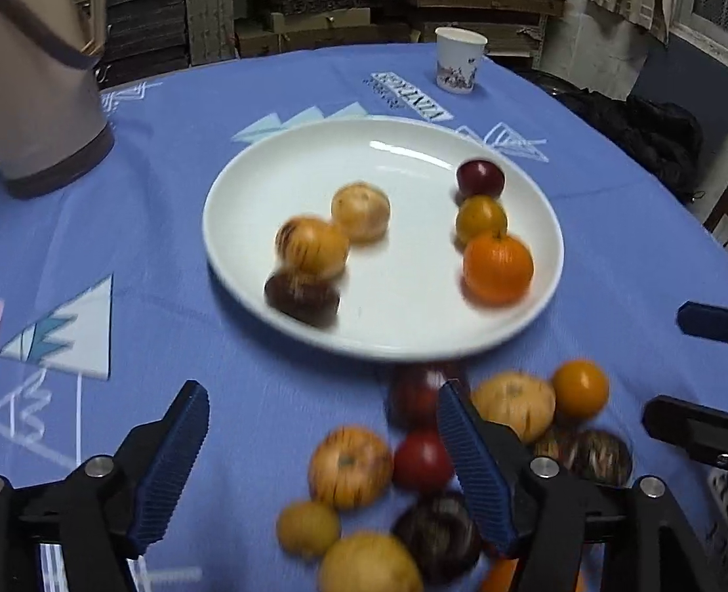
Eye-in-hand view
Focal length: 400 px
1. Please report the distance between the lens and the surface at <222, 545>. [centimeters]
16.0 centimeters
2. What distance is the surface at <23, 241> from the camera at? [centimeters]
28.4 centimeters
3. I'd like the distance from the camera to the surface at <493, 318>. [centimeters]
24.6 centimeters
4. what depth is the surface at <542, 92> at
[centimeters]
53.3 centimeters
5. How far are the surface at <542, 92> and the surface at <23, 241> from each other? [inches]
28.1 inches
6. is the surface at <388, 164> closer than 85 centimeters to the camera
yes
